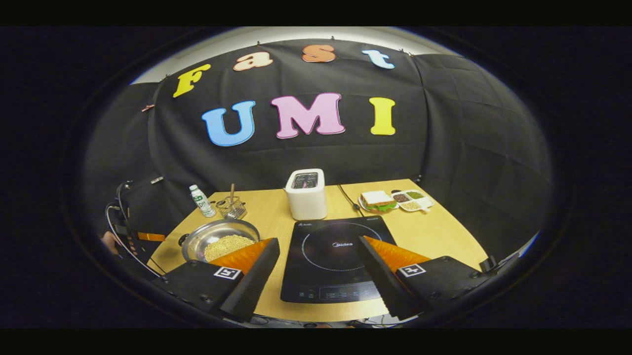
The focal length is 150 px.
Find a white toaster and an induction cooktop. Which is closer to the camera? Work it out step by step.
White toaster: pixel (303, 189), depth ≈ 45.4 cm
Induction cooktop: pixel (326, 276), depth ≈ 25.6 cm
Depths: 25.6 < 45.4
Answer: induction cooktop
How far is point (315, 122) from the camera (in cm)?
73.8
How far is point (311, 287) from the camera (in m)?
0.231
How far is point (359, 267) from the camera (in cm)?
27.0
